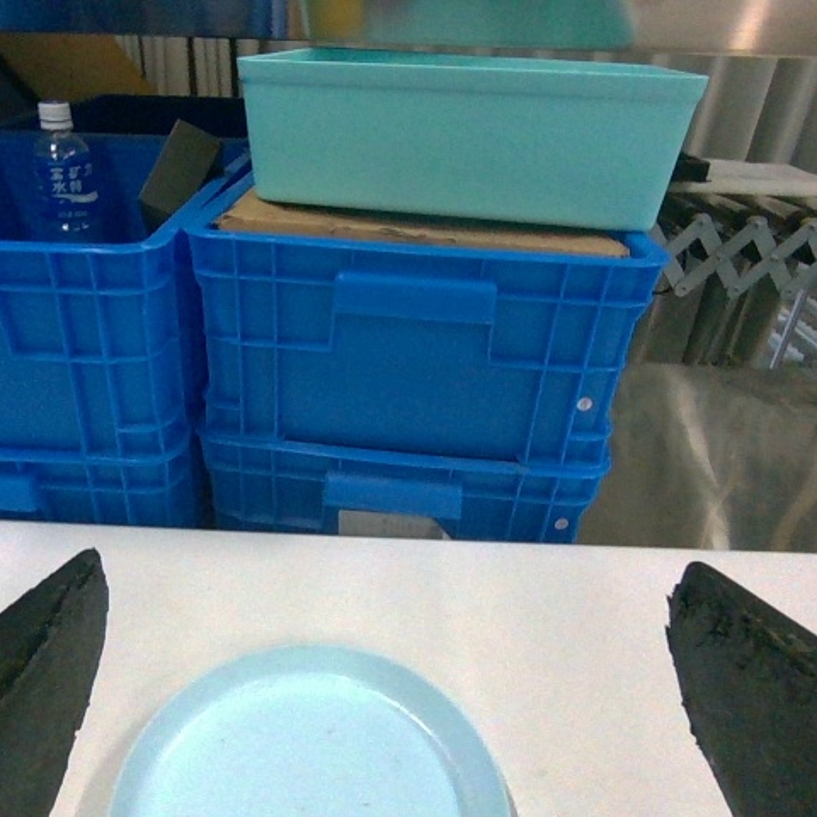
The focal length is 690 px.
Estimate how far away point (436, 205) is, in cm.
48.9
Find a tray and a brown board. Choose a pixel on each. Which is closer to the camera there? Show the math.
Tray: pixel (312, 737), depth ≈ 35.6 cm
Brown board: pixel (417, 227), depth ≈ 48.3 cm
Comparison: 35.6 < 48.3
Closer: tray
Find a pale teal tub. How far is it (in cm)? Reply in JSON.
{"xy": [468, 128], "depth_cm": 45.8}
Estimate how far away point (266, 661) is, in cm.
39.4
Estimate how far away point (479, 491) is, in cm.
51.2
